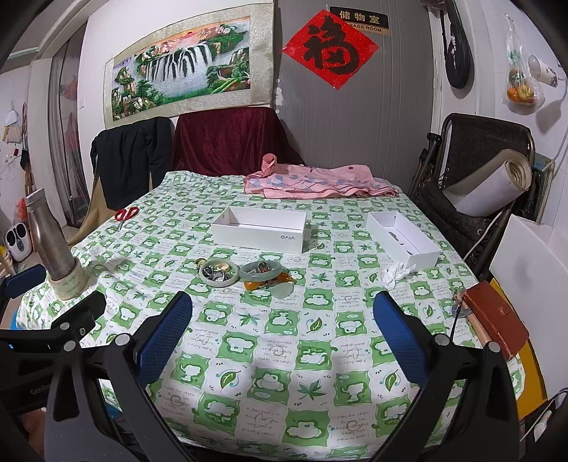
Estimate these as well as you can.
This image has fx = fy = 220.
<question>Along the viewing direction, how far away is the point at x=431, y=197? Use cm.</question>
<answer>It's roughly 69.1 cm from the lens.</answer>
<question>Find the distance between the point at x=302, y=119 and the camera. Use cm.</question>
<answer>I'd estimate 92.2 cm.</answer>
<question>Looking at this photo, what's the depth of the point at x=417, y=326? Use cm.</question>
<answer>Around 7.1 cm.</answer>
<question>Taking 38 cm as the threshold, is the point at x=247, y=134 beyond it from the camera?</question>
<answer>yes</answer>
